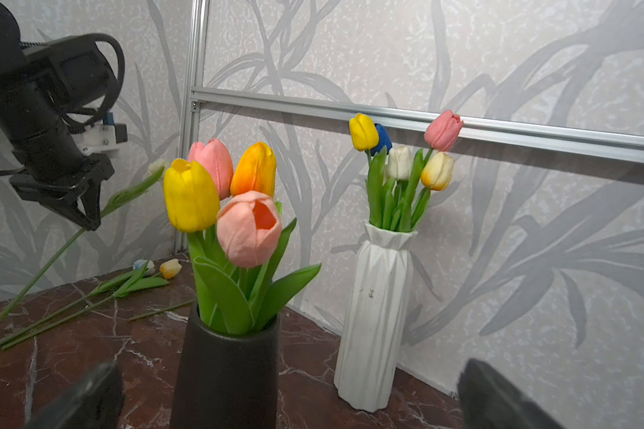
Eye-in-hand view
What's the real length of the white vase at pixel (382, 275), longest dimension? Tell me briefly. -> It's 23.9 cm long.
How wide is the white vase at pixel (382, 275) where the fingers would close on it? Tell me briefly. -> 7.6 cm, roughly.
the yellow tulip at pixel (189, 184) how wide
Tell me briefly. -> About 3.3 cm.
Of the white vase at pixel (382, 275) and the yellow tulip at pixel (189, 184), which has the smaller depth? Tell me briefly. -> The yellow tulip is in front.
